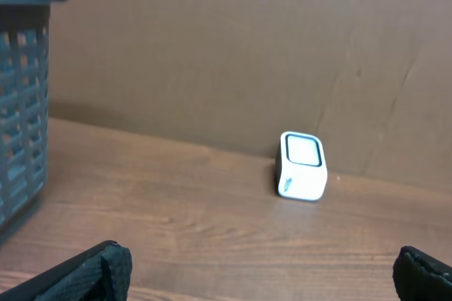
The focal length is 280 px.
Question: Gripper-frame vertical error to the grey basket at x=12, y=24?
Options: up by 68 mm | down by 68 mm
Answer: up by 68 mm

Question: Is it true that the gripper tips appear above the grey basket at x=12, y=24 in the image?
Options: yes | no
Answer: no

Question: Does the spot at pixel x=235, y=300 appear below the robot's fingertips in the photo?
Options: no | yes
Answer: yes

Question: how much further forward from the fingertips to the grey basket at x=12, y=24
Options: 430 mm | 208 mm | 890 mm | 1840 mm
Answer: 208 mm

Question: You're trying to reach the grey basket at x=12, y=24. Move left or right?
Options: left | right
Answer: left

